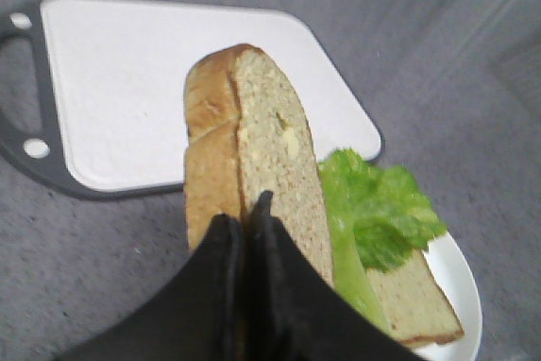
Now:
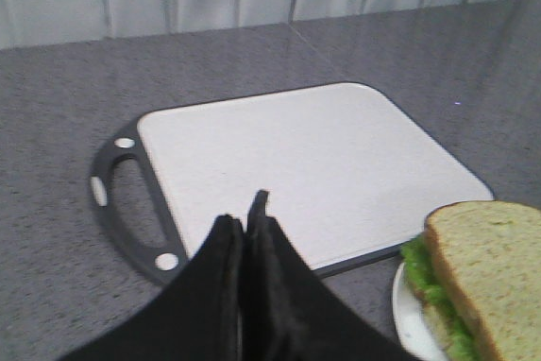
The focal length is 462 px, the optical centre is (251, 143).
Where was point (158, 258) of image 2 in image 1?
[27, 143]
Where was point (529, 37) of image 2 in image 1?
[463, 11]
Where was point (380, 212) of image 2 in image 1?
hidden
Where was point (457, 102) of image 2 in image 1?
[380, 55]
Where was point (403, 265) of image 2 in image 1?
hidden
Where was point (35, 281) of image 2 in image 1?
out of view
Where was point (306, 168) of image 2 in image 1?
hidden
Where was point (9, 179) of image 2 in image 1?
out of view
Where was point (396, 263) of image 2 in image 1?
hidden
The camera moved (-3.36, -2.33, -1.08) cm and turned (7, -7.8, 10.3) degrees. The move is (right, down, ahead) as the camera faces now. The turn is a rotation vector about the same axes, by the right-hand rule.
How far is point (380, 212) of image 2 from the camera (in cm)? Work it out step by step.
Same point in image 1: hidden, so can't triangulate
Depth ≈ 41.7 cm
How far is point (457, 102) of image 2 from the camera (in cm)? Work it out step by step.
Same point in image 1: (380, 55)
Lens distortion: small
With the camera's turn undone = (380, 55) rotated by (-7, 7.8, -10.3) degrees = (434, 82)
Disparity in x = 434 - 457 = -23 px
Pixels from centre = 434 - 251 = 183 px
Depth = (focal length × move right - pixels from centre × move ahead) / disparity = (462 × (-3.36) - 183 × (-1.08)) / (-23) = (-1552.32 - (-197.64)) / (-23) = -1354.68 / (-23) = 58.9 cm
